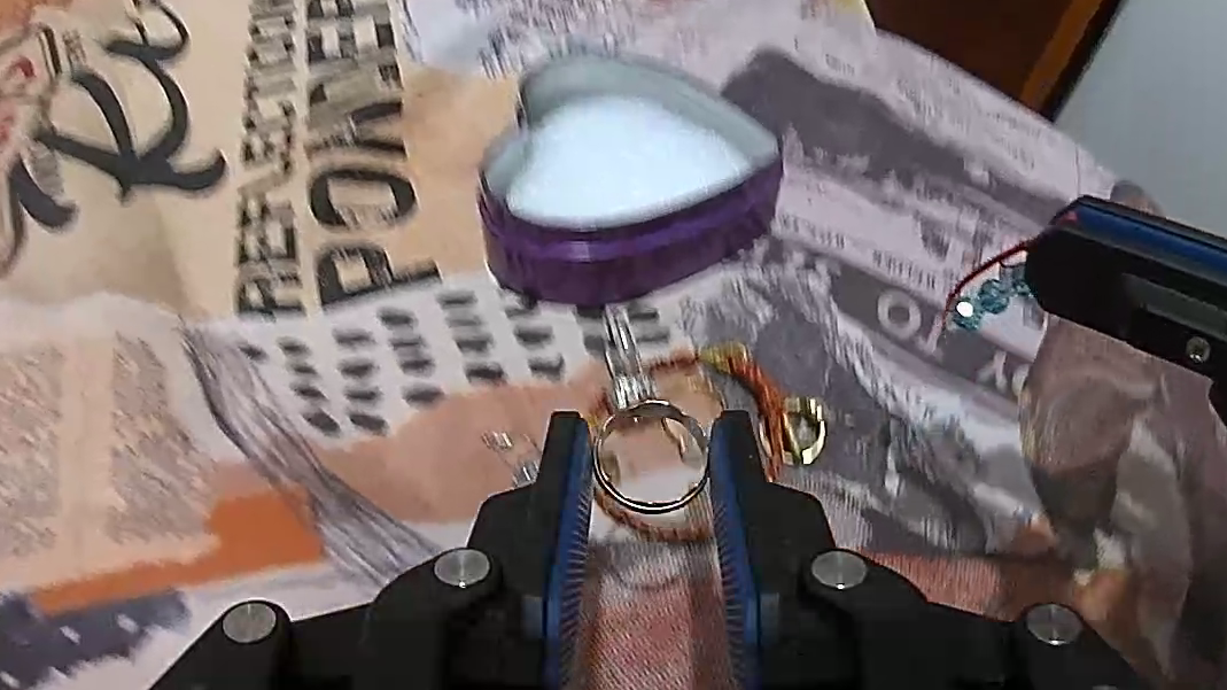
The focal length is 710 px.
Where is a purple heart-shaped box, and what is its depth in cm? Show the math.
Pixel: (693, 230)
Edges: (485, 159), (773, 216)
Size in pixels = sqrt((773 - 485)^2 + (216 - 159)^2) = 294 px
Physical size: about 9.9 cm
Distance from the camera = focal length * physical size / size in pixels = 710 * 9.9 / 294 = 23.9 cm
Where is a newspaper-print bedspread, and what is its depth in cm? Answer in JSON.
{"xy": [195, 343], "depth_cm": 17.7}
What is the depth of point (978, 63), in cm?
163.8
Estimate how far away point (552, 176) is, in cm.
23.5
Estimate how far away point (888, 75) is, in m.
0.335
